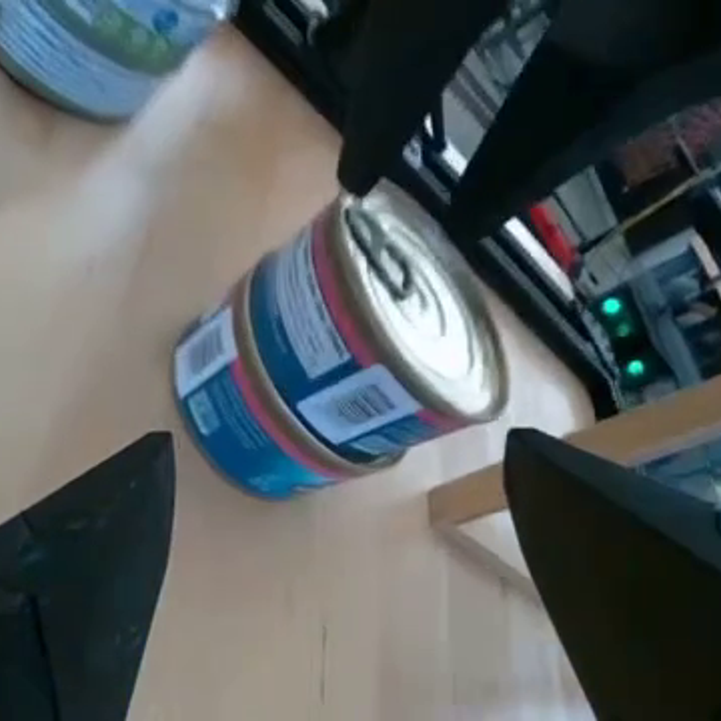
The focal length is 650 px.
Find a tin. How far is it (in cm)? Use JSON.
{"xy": [379, 343], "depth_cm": 17.2}
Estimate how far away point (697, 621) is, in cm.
6.4
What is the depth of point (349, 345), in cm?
17.6
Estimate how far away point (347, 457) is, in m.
0.201
